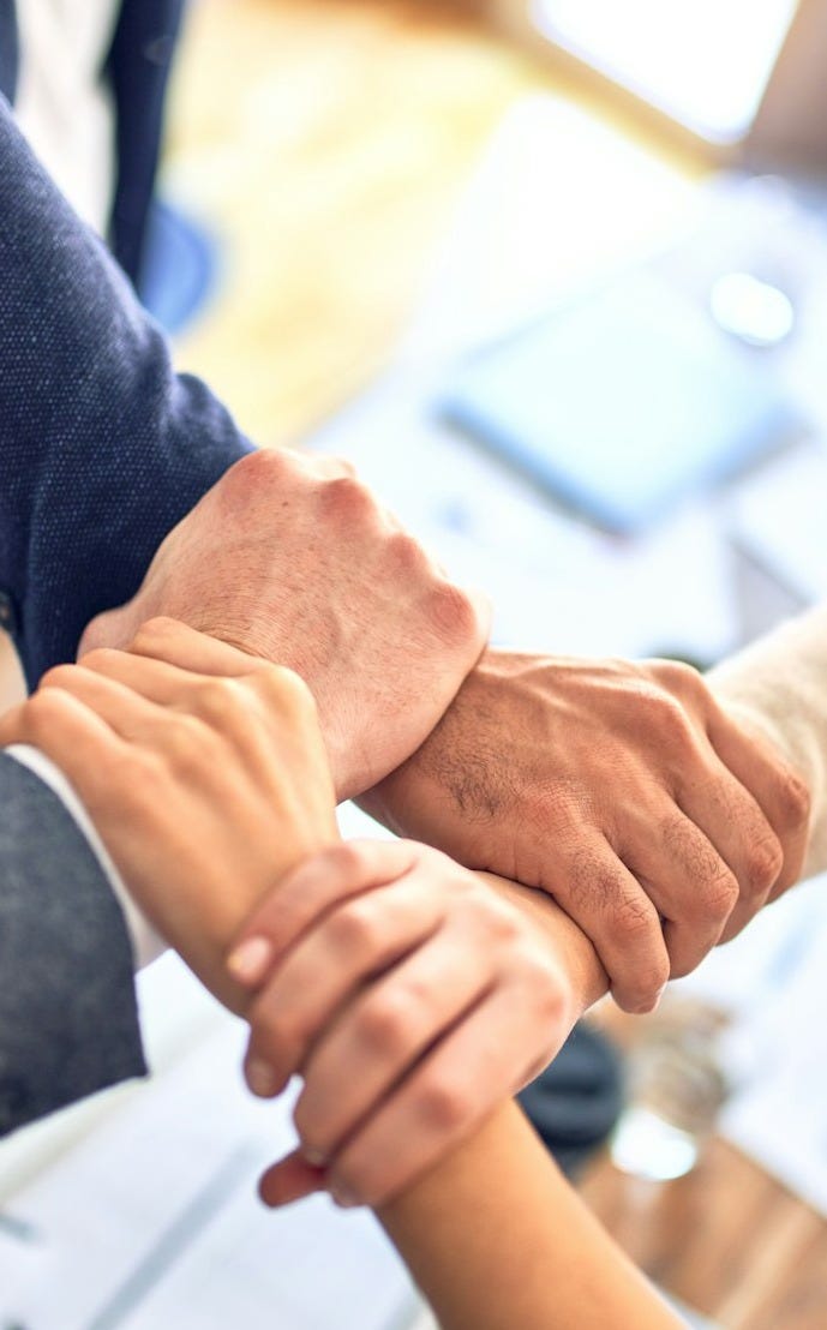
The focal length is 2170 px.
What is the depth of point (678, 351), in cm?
165.5
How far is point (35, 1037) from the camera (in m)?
0.74
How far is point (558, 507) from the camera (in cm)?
149.8
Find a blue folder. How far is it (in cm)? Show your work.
Position in the image: (622, 403)
Edge pixels: (439, 401), (795, 408)
Span in the image = √((795 − 439)² + (408 − 401)²) = 356 px
Physical span ≈ 26.0 cm
Depth = focal length × physical span ÷ span in the image = 2170 × 26.0 ÷ 356 = 158.5 cm
